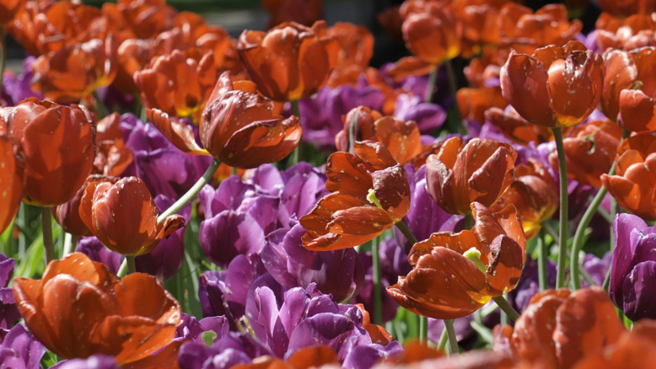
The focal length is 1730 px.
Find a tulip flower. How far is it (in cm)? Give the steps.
Location: (102, 316)
Endpoints: (13, 282), (177, 350)
Span in the image = √((177 − 13)² + (350 − 282)²) = 178 px
Real span ≈ 8.3 cm
Depth = focal length × real span ÷ span in the image = 1730 × 8.3 ÷ 178 = 80.7 cm
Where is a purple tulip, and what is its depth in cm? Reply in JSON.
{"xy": [651, 269], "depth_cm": 95.1}
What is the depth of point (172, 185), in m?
1.163
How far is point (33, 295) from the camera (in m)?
0.815
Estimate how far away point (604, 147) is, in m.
1.129
